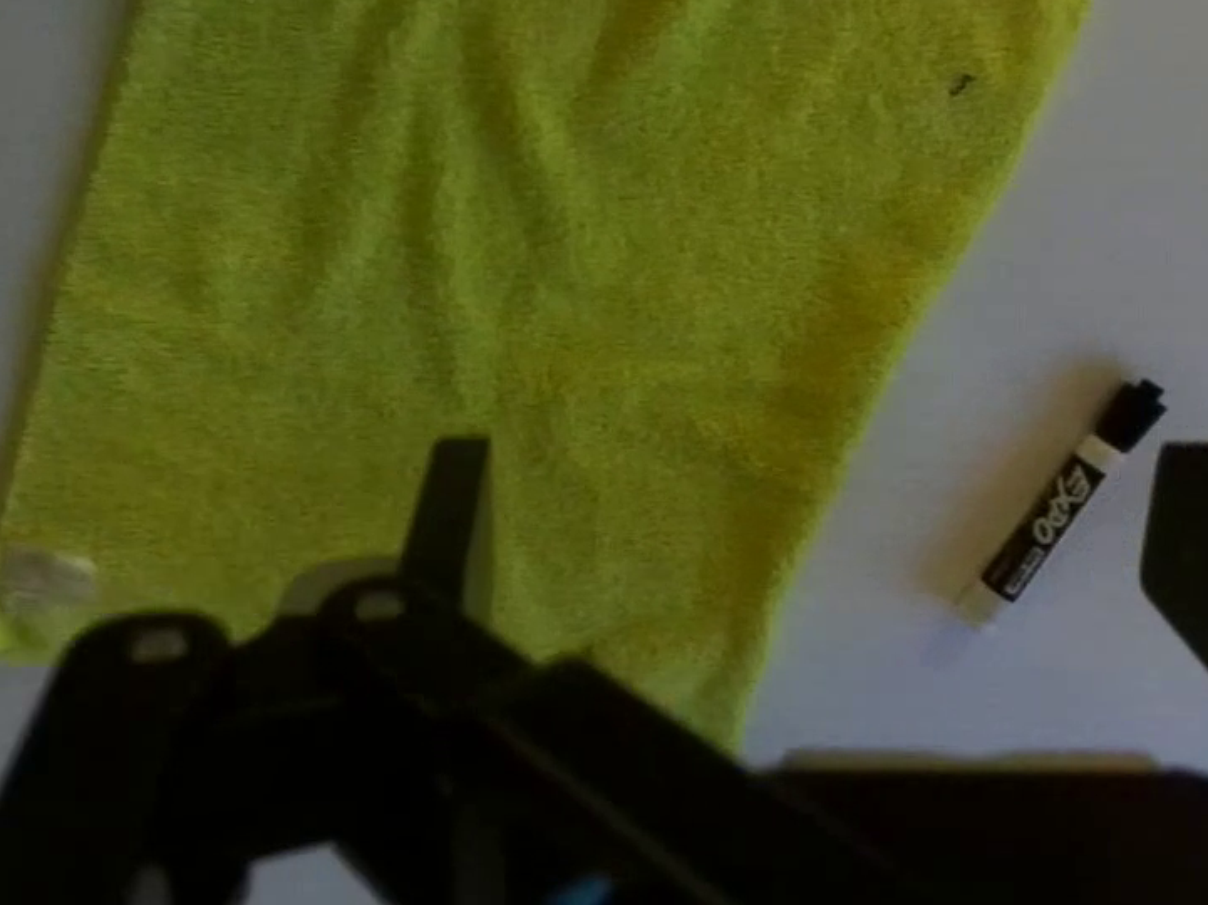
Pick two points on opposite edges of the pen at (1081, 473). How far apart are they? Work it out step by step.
Actual size ≈ 10.7 cm
Edges: (988, 594), (1153, 383)
Apparent size = √((1153 − 988)² + (594 − 383)²) = 268 px
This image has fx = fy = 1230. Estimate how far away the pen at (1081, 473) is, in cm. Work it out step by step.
Distance = focal length × actual size / apparent size = 1230 × 10.7 / 268 = 49.1 cm
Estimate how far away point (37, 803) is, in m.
0.09
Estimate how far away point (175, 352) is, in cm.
44.9
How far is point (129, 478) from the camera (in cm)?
46.5
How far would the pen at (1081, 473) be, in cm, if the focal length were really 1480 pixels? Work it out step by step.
Distance = focal length × actual size / apparent size = 1480 × 10.7 / 268 = 59.1 cm
